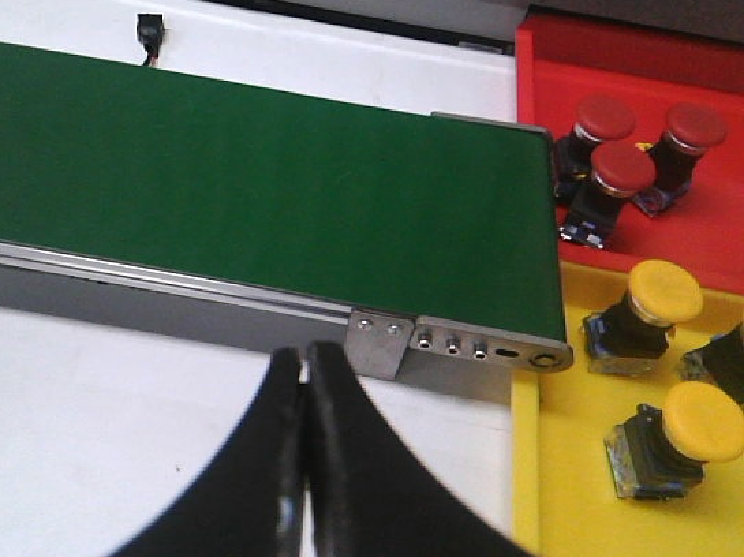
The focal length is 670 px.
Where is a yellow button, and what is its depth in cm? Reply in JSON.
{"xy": [703, 421], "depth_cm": 30.8}
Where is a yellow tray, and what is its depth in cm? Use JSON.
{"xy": [569, 513], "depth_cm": 35.2}
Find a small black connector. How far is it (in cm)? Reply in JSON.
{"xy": [150, 25], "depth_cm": 55.2}
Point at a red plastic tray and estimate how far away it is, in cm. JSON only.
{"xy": [572, 59], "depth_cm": 57.2}
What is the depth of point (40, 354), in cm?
39.0
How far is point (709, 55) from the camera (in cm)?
54.5
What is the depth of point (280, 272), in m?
0.352
